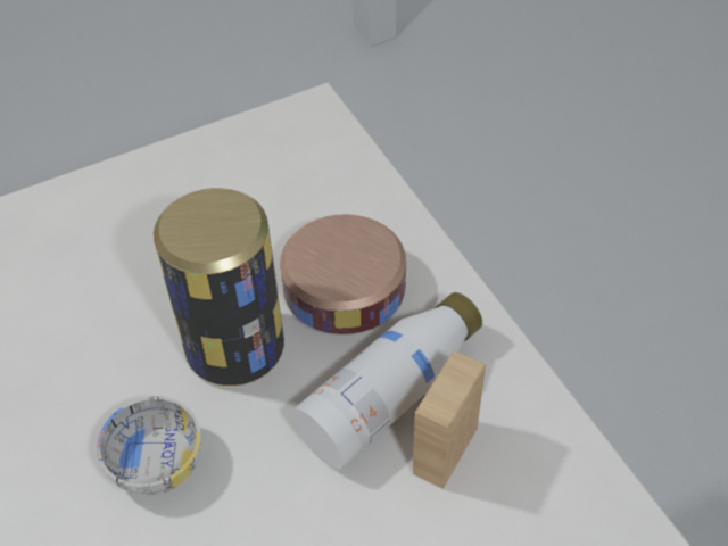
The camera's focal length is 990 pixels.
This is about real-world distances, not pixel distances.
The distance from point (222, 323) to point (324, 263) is 4.0 inches.
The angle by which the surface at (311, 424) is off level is 89°.
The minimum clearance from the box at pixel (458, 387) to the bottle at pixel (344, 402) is 0.5 inches.
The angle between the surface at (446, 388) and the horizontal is 0°.
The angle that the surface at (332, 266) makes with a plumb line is 90°.
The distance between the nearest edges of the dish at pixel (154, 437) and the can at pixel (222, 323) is 1.2 inches.
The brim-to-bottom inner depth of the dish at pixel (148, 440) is 0.9 inches.
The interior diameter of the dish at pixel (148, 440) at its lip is 2.2 inches.
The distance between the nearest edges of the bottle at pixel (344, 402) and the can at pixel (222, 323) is 1.7 inches.
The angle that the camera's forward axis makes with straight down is 40°.
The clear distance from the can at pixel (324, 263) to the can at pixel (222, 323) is 0.5 inches.
